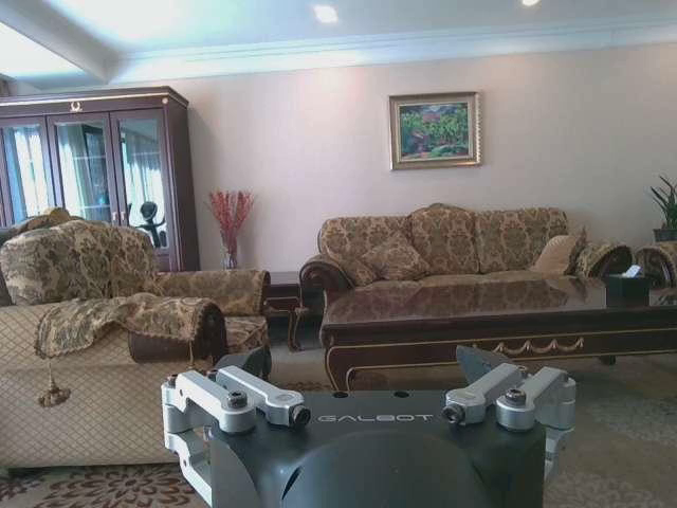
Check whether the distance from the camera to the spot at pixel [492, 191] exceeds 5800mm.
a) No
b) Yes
a)
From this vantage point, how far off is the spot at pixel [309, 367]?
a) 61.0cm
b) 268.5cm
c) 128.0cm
b)
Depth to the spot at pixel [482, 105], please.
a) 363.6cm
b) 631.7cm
a)
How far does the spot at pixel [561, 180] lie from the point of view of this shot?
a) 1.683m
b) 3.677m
b)
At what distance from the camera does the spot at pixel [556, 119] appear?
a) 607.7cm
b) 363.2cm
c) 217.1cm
b)
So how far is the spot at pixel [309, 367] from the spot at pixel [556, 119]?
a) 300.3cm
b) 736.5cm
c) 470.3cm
a)
